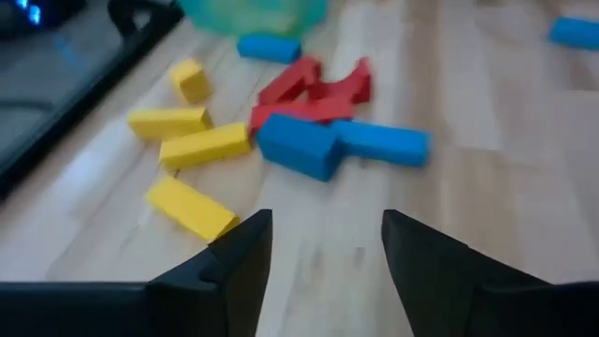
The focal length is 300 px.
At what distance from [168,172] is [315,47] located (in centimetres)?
22.1

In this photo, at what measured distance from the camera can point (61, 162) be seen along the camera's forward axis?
0.950ft

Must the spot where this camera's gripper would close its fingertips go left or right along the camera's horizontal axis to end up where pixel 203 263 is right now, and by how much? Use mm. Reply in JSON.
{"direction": "left", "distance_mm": 32}

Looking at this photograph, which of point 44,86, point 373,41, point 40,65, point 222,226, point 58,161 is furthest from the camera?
point 40,65

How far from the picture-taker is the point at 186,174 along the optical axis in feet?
0.845

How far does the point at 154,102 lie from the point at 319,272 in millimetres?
261

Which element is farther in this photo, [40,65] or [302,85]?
[40,65]

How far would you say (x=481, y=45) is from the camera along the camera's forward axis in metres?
0.320

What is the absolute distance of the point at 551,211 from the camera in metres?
0.197

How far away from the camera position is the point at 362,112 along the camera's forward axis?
0.910 ft

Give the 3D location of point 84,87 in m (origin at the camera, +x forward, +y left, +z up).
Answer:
(0.338, 0.245, 0.095)

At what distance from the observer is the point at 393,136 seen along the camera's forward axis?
23.3 cm

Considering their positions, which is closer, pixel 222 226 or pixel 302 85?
pixel 222 226

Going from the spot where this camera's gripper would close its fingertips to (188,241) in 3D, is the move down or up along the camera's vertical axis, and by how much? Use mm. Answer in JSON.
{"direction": "down", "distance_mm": 32}

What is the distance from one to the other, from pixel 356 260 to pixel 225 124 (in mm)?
178

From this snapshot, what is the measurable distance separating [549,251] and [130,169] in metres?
0.321

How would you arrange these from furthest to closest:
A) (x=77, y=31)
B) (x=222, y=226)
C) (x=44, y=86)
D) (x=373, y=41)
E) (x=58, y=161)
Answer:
(x=77, y=31) → (x=44, y=86) → (x=373, y=41) → (x=58, y=161) → (x=222, y=226)

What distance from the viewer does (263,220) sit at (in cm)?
9.2

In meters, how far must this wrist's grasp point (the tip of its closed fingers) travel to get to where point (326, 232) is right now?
0.102

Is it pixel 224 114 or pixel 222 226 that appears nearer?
pixel 222 226

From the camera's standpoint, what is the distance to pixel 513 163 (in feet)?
0.734

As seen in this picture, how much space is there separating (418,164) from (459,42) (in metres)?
0.187

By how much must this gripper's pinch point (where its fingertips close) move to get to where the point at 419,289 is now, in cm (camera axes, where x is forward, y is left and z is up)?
(-3.0, -2.1, -1.2)

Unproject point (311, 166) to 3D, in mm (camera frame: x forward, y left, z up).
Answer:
(227, -7, 4)

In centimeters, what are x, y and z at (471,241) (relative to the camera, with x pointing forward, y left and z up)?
(19.2, -10.8, -4.4)

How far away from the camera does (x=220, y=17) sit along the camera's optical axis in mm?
378

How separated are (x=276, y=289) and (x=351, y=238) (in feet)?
0.193
